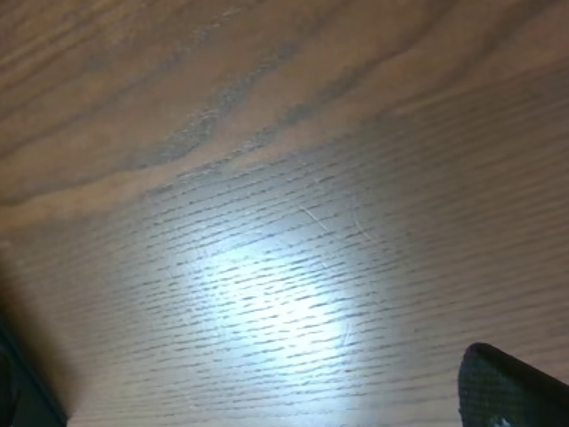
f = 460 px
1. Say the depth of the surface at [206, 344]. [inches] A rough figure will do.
Looks like 10 inches.
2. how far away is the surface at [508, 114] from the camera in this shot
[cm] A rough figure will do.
Roughly 19 centimetres.
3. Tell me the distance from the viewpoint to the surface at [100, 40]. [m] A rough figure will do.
0.20 metres or so.
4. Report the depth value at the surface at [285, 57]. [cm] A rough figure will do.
Its depth is about 19 centimetres.
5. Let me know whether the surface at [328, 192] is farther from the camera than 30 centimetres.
No
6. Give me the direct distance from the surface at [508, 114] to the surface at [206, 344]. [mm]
About 185 millimetres.
